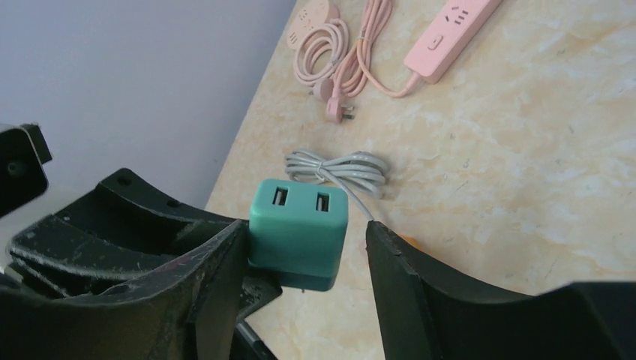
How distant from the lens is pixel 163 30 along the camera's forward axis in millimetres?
611

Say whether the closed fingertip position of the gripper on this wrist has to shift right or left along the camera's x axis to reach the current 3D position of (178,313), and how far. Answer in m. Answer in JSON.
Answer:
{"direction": "left", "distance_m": 0.027}

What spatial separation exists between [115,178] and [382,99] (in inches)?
13.68

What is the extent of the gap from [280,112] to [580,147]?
1.514 feet

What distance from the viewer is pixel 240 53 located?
2.341ft

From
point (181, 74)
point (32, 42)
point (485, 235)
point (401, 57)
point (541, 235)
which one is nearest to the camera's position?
point (541, 235)

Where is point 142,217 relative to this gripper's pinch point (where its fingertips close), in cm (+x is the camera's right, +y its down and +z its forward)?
(-9.5, 0.0, 3.4)

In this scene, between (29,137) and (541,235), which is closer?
(29,137)

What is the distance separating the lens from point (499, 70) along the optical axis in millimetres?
343

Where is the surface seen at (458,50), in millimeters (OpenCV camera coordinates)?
(163, -152, 373)

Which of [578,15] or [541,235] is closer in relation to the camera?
[541,235]

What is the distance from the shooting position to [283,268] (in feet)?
0.46

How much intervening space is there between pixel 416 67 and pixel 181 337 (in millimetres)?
384

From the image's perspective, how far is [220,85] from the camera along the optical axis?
70.3 centimetres

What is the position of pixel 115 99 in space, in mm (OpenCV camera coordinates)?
(-372, -152, 590)

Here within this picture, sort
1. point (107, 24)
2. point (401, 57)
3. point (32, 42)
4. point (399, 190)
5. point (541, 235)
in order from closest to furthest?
1. point (541, 235)
2. point (399, 190)
3. point (401, 57)
4. point (32, 42)
5. point (107, 24)

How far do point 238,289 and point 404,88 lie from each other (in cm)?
34.9

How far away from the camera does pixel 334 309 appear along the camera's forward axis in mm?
389

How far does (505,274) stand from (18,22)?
28.67 inches

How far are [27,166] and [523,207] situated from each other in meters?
0.36

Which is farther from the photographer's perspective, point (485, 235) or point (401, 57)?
point (401, 57)

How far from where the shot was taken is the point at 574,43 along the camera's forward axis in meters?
0.30

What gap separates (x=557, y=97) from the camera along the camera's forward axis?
29.6cm

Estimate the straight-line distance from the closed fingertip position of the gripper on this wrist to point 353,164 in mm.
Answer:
251

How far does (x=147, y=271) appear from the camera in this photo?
14.6 cm

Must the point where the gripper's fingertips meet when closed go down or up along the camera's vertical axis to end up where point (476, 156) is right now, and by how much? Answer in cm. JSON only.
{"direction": "up", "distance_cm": 4.7}

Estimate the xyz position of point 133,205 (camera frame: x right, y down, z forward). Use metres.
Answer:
(-0.104, 0.013, 0.180)
